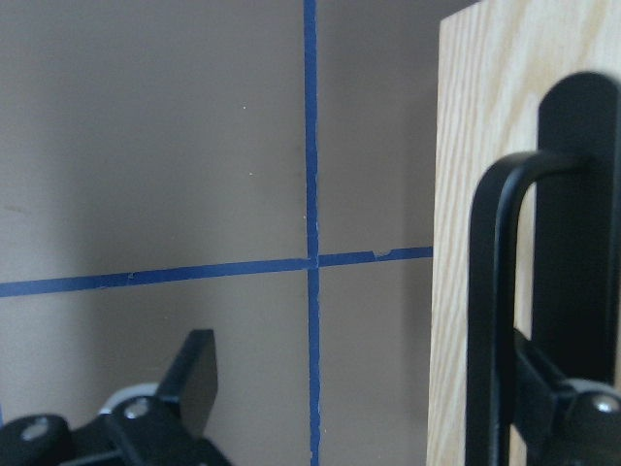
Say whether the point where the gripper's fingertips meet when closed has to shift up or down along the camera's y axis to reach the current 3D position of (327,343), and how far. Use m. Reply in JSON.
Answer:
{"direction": "down", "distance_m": 0.056}

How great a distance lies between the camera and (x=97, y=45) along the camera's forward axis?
300mm

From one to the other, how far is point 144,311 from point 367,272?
18.0 centimetres

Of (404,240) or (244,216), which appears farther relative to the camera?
(404,240)

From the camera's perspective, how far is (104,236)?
32.2 cm

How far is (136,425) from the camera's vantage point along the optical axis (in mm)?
94

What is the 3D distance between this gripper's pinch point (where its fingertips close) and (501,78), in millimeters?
121

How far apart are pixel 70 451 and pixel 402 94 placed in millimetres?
339

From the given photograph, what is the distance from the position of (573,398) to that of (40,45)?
0.34 m

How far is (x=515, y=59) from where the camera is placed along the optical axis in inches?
6.92

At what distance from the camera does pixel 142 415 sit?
9.8 centimetres

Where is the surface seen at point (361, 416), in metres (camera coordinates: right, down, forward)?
(0.039, 0.167, 0.410)

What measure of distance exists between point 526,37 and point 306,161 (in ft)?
0.68

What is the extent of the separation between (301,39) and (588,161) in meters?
0.26

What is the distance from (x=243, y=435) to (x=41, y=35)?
330 millimetres

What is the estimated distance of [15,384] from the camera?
32.1 centimetres

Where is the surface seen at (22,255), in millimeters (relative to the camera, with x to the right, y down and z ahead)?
(-202, 16, 309)

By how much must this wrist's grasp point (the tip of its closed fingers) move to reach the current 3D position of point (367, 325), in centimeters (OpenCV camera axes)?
(3.1, 4.3, 23.7)

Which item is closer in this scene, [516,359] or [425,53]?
[516,359]

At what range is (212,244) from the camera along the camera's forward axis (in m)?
0.34

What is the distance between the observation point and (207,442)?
0.08m

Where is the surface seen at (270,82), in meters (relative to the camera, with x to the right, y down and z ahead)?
(-0.036, -0.111, 0.337)

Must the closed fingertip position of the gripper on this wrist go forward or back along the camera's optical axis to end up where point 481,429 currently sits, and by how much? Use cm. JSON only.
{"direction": "back", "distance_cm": 3.2}

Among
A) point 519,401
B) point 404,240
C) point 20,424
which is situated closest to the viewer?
point 20,424

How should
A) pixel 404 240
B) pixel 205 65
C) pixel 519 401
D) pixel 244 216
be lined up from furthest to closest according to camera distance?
pixel 404 240
pixel 244 216
pixel 205 65
pixel 519 401

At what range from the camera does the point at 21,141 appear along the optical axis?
0.30 m

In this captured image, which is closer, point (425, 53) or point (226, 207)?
point (226, 207)
